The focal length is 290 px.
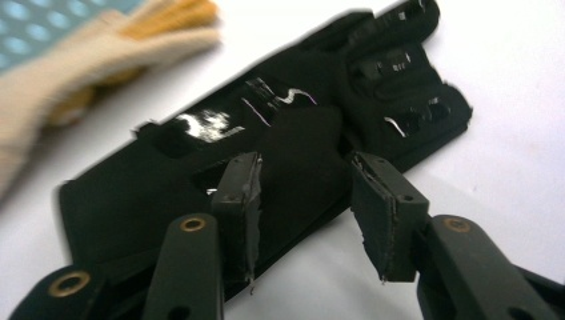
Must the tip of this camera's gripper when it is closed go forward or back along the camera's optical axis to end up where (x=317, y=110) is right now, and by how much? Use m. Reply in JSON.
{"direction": "forward", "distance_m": 0.030}

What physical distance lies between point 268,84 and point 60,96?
10.4 centimetres

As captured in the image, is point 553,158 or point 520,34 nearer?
point 553,158

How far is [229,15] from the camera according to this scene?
0.681 feet

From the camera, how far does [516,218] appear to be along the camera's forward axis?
0.12m

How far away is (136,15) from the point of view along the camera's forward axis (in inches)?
7.71

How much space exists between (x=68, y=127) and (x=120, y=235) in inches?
4.01

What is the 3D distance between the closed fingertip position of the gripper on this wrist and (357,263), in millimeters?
43

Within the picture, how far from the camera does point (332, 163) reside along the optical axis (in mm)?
118

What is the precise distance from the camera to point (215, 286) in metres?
0.05

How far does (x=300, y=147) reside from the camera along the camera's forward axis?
127 millimetres

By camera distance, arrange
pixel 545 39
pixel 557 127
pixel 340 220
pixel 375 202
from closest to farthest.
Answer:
pixel 375 202, pixel 340 220, pixel 557 127, pixel 545 39

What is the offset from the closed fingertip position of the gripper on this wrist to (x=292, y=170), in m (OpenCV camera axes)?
(-0.005, -0.002, 0.005)

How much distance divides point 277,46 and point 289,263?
0.442 feet

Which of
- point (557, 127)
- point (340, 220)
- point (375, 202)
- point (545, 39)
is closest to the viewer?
point (375, 202)

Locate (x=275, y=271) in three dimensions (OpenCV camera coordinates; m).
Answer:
(-0.003, 0.047, 0.121)

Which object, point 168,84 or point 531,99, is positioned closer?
point 531,99

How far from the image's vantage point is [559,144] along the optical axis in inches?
5.19

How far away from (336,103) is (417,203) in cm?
8.6

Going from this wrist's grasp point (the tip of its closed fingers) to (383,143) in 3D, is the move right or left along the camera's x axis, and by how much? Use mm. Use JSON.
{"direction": "right", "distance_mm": 34}

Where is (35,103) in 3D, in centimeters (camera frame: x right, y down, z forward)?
(-11.9, -2.7, 13.9)

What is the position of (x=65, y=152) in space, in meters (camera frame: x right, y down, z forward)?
(-0.124, -0.004, 0.165)

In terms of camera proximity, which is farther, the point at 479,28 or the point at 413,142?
the point at 479,28

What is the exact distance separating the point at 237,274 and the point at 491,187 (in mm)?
118

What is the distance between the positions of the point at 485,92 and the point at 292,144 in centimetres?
10.8

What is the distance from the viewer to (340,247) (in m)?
0.12

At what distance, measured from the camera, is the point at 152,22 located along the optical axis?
186 millimetres
